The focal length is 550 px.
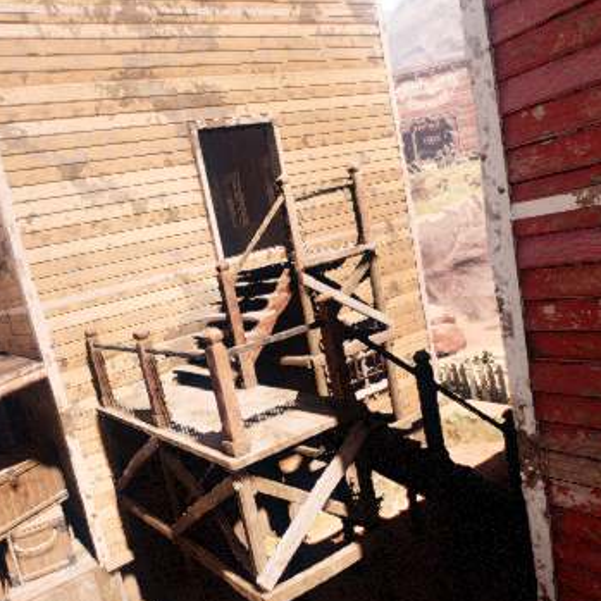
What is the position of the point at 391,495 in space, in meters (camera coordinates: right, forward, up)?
(1.66, 10.64, -3.73)

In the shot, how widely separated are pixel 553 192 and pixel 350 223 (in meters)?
7.44

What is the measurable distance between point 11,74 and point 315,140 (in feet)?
17.7

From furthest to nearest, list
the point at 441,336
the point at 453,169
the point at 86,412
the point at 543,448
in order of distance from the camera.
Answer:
the point at 453,169 > the point at 441,336 > the point at 86,412 > the point at 543,448

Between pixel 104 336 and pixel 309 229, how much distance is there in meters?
4.39

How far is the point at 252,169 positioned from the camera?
52.0 feet

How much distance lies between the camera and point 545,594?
14.4 feet

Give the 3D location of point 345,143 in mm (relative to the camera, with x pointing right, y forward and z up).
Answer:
(743, 11172, 2943)

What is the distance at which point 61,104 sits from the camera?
772 cm

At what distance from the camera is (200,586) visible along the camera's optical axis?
6346 millimetres

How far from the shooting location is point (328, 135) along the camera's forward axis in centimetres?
1090

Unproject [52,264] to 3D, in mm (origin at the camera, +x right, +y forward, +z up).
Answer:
(-3576, 7505, 523)

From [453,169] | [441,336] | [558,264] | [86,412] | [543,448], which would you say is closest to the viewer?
[558,264]

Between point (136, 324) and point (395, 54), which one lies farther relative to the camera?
point (395, 54)

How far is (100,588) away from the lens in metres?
7.67

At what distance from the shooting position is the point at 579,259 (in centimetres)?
376

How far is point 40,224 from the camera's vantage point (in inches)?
292

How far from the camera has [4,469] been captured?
7456mm

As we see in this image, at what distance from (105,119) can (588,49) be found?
6.56 metres

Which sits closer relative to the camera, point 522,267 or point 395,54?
point 522,267

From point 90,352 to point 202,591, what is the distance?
3576mm

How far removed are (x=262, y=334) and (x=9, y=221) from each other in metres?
3.82

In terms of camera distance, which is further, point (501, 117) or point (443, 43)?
point (443, 43)
